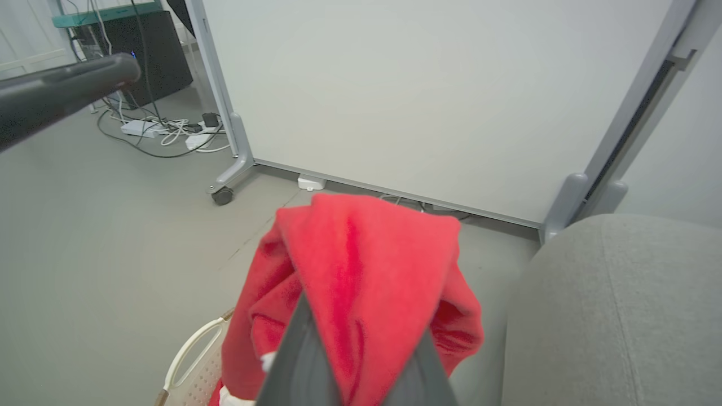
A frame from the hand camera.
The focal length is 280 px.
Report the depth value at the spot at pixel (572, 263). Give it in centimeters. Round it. ~33 cm
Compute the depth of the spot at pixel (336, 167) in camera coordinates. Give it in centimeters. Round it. ~85 cm
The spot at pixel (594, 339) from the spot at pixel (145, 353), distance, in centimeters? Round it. ~74 cm
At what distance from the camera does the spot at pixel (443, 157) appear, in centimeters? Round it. ~69 cm
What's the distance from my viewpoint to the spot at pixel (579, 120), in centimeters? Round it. ~53 cm
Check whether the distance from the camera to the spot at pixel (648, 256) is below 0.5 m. yes
